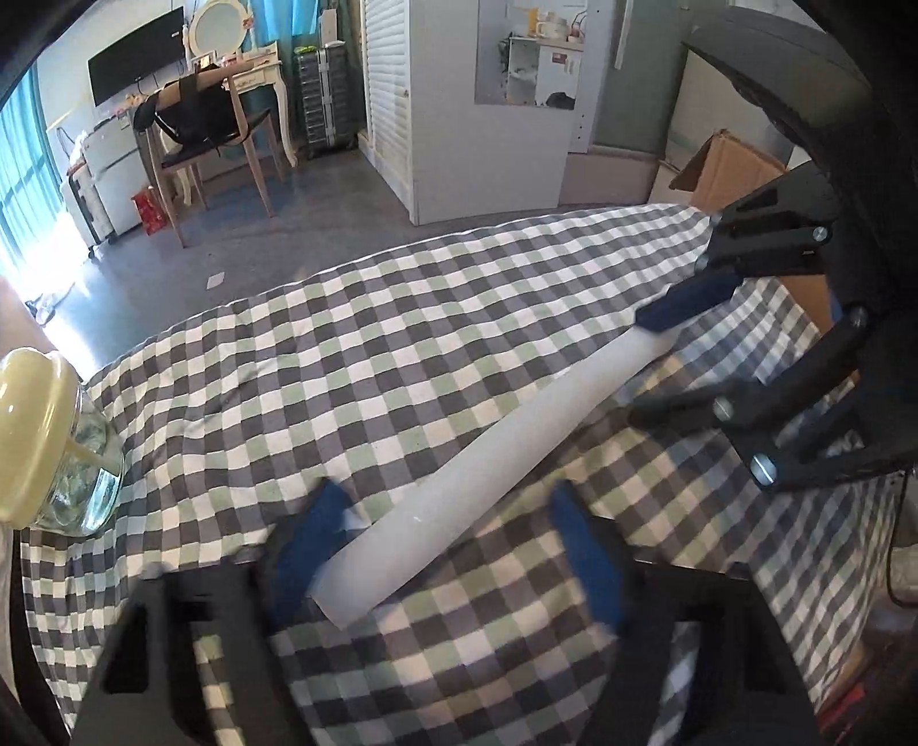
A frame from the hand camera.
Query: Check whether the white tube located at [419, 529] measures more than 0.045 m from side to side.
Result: no
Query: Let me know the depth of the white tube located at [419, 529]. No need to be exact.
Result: 10 cm
